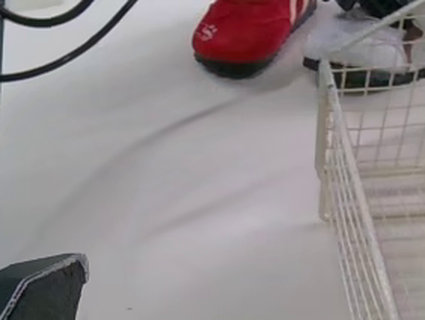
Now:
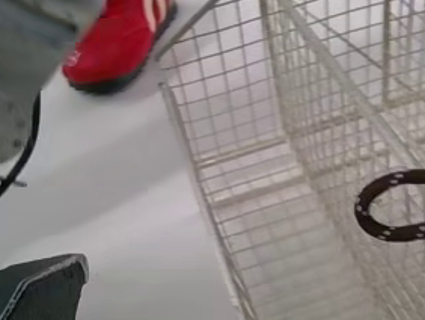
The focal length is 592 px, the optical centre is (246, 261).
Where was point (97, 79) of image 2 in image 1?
[227, 60]
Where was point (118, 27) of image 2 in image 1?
[261, 12]
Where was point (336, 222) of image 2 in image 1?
out of view
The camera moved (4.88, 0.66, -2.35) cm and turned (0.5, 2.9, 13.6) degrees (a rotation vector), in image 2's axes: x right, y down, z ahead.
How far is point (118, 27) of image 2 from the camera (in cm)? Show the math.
In image 1: (261, 12)
Lens distortion: small
Without the rotation = (261, 12) rotated by (-0.5, -2.9, -13.6) degrees = (173, 24)
Parallax in x = 173 - 118 = 55 px
Pixels from centre = 173 - 246 = -73 px
Depth = (focal length * move right - pixels from centre * move ahead) / parallax = (592 * 4.88 - (-73) * (-2.35)) / 55 = (2888.96 - 171.55) / 55 = 2717.41 / 55 = 49.4 cm
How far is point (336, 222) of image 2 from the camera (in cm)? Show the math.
In image 1: out of view, so can't triangulate
Depth by eye ≈ 33.9 cm
